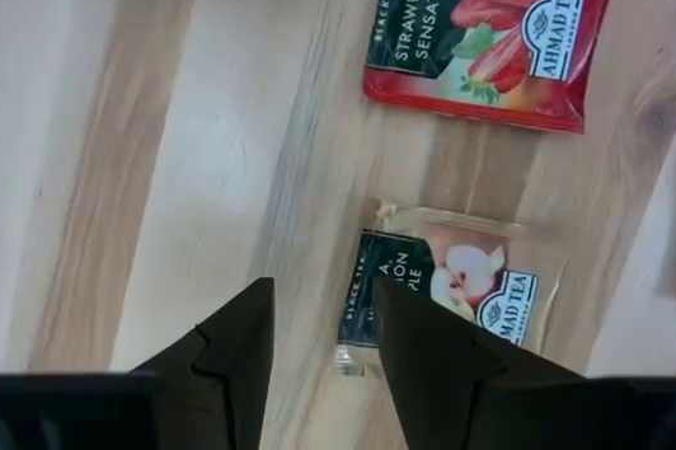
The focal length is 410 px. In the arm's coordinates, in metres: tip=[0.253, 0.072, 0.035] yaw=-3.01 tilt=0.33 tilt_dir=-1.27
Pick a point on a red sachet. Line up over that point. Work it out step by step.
Red sachet: pixel (480, 55)
Going straight down, the gripper lands at: (324, 275)
Error right in the image ≈ 0.052 m
Error up in the image ≈ 0.075 m
Image right, in the arm's axes = (cos(yaw), sin(yaw)) = (cos(-3.01), sin(-3.01)) = (-0.991, -0.131)
Image up, in the arm's axes = (-sin(yaw), cos(yaw)) = (0.131, -0.991)
Move = error right × image right + error up × image up = 0.052 × (-0.991, -0.131) + 0.075 × (0.131, -0.991) = (-0.042, -0.081) m
Goal = tip + move = (0.253, 0.072) + (-0.042, -0.081) = (0.211, -0.009) m
Length of the move = √((-0.042)² + (-0.081)²) = 0.091 m
Already lined up (within 0.02 m)? 0.091 ≥ 0.02, so no
